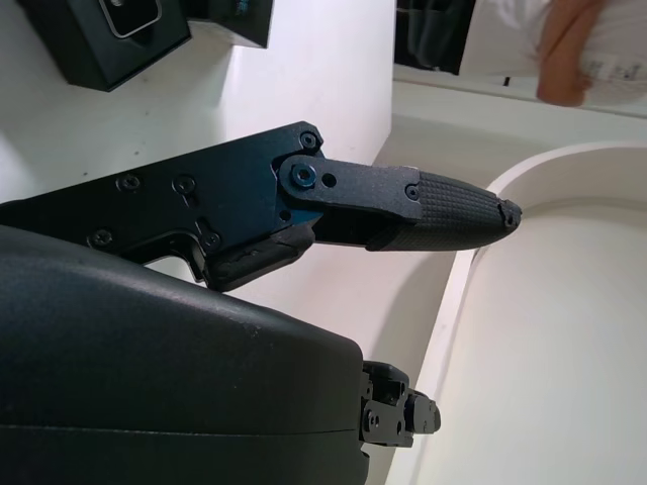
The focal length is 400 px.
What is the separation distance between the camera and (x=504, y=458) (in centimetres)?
52.9

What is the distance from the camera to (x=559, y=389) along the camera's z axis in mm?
563

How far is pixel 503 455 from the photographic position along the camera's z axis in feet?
1.744

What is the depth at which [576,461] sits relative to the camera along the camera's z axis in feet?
1.706
